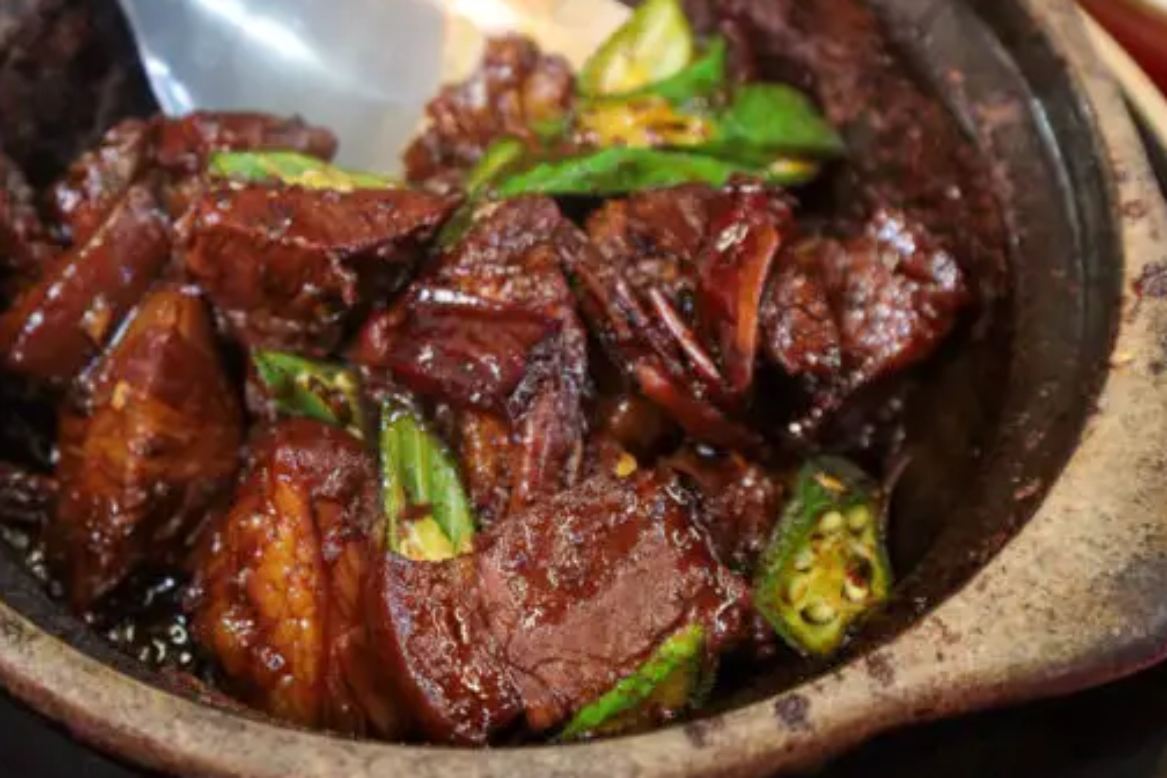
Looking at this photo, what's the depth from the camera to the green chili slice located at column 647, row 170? Approximately 31.4 centimetres.
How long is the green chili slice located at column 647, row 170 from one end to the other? I'd guess 4.6 centimetres.
